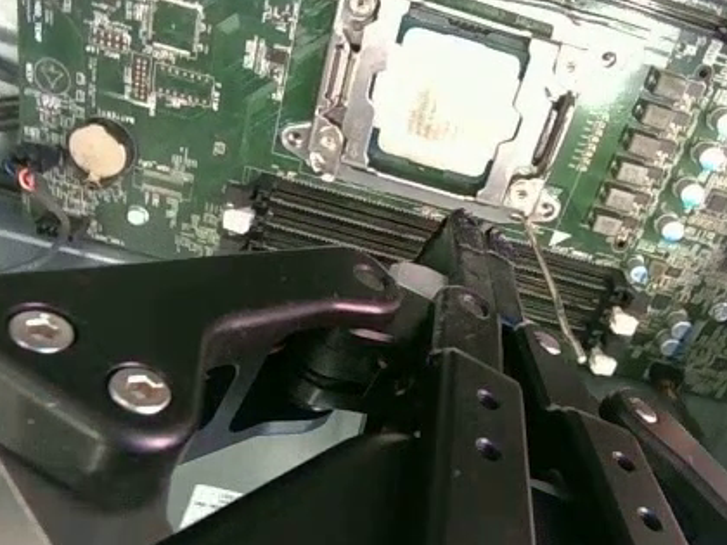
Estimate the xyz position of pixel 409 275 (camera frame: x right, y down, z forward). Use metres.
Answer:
(0.009, 0.001, 0.130)

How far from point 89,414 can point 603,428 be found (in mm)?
68

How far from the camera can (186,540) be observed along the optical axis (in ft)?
0.208

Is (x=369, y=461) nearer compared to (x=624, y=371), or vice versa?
(x=369, y=461)

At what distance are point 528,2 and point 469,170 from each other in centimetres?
5.6

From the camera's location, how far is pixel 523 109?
0.735 ft

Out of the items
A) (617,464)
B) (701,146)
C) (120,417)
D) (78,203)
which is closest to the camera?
(120,417)

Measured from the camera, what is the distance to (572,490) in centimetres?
8.8

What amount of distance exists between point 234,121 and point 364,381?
0.520 feet

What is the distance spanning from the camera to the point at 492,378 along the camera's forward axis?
96 millimetres

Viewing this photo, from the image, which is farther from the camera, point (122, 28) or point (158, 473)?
point (122, 28)

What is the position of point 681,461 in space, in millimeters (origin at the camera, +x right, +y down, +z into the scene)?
(49, 29, 102)

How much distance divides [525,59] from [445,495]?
17.9 centimetres

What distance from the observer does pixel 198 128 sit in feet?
0.813

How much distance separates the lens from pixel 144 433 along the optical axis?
0.221ft

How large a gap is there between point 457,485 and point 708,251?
8.48 inches

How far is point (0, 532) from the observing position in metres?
0.071

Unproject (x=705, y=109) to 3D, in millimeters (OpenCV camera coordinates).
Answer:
(115, -55, 224)

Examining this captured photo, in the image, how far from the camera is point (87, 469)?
6.7cm

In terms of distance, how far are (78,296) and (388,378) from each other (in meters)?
0.050

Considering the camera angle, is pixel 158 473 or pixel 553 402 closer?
pixel 158 473

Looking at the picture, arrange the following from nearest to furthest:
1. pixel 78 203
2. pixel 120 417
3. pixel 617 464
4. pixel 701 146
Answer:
1. pixel 120 417
2. pixel 617 464
3. pixel 701 146
4. pixel 78 203

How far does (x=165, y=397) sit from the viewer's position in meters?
0.072
